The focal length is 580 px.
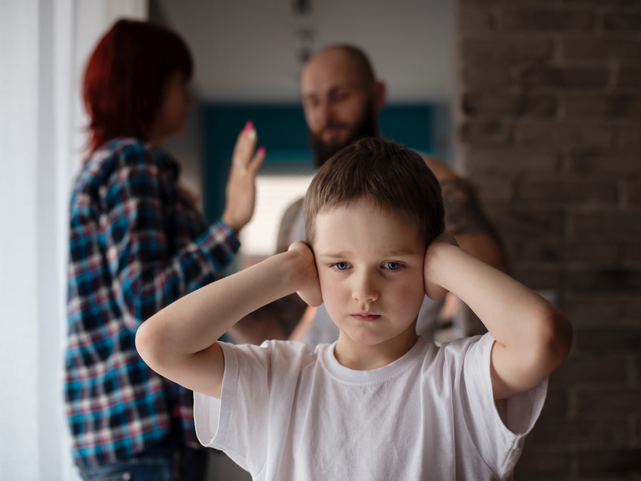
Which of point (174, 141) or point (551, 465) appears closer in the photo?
point (551, 465)

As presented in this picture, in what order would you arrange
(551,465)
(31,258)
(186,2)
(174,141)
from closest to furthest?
(31,258)
(551,465)
(186,2)
(174,141)

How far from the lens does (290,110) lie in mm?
5299

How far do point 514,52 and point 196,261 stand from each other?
4.02 feet

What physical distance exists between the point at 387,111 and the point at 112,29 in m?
4.34

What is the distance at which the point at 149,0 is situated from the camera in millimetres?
3102

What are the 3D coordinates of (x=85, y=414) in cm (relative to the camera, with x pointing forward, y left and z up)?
(105, 43, -31)

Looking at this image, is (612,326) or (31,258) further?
(612,326)

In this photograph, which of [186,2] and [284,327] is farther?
[186,2]

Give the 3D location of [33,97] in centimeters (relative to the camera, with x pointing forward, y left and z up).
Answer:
(110, 54, 27)

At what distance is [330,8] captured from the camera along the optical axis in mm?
3431

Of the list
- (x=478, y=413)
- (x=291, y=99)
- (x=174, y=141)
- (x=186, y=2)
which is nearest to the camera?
(x=478, y=413)

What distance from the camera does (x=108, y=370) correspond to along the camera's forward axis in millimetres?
1051

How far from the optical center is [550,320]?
2.01ft

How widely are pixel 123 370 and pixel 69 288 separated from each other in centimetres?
18

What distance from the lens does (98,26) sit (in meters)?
1.57

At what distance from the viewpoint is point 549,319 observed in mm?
614

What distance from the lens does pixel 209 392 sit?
2.35 feet

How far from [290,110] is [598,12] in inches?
148

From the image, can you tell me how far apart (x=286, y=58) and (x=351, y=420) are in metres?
3.82

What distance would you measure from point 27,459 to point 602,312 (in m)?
1.56

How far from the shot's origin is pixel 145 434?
1.03m

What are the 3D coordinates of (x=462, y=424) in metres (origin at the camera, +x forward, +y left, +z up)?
(0.69, -0.17, -0.22)
